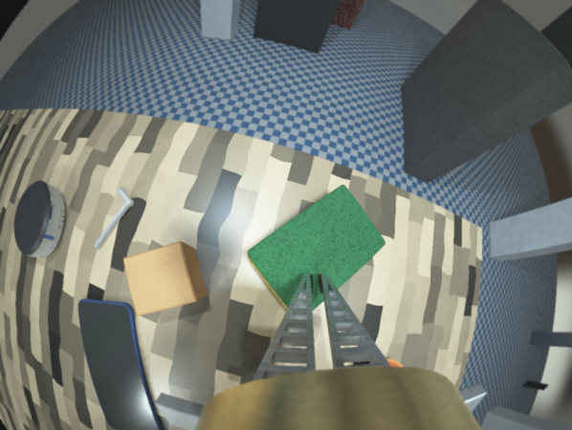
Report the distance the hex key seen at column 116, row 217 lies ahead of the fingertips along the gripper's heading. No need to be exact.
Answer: 5 mm
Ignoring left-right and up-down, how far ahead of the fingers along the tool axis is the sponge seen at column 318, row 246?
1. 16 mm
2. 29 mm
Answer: 1
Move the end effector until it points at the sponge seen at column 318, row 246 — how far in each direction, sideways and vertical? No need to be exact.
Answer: 3 mm right, 19 mm up
